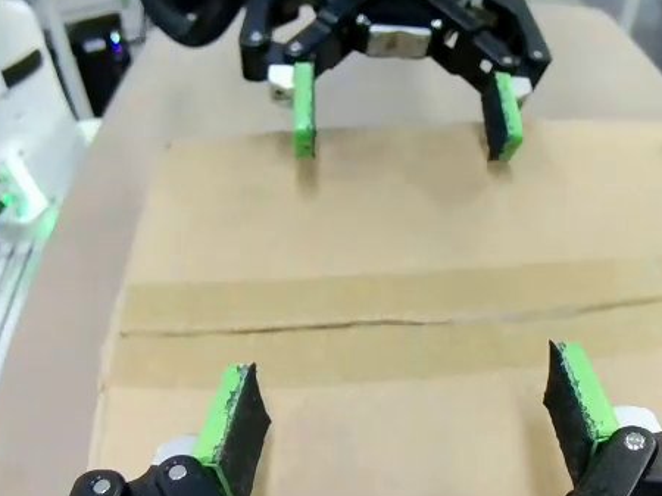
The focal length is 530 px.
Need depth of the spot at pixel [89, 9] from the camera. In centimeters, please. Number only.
243.8
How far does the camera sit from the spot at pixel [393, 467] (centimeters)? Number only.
15.3
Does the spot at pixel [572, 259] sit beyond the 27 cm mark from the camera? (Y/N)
N
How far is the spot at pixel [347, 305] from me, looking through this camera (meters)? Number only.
0.198
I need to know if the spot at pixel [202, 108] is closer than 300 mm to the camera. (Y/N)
N
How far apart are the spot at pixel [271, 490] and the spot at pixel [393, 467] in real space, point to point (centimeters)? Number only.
3.8
